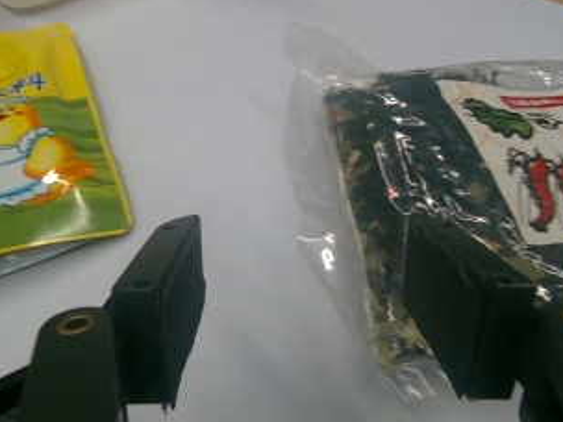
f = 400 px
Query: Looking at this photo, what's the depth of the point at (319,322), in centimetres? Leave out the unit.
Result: 15.6
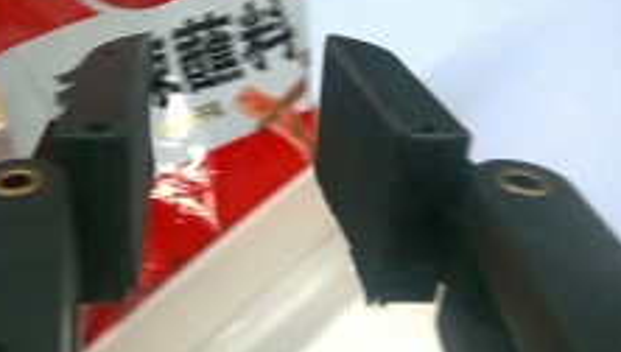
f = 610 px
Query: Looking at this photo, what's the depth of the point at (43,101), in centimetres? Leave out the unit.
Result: 16.1
